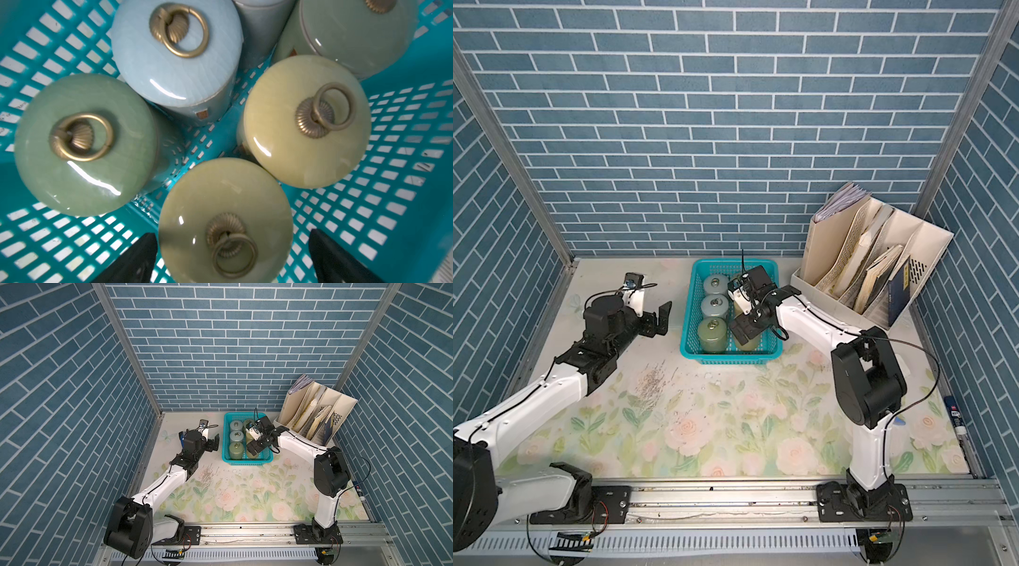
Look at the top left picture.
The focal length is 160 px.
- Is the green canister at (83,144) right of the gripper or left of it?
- left
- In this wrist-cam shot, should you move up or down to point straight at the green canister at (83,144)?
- up
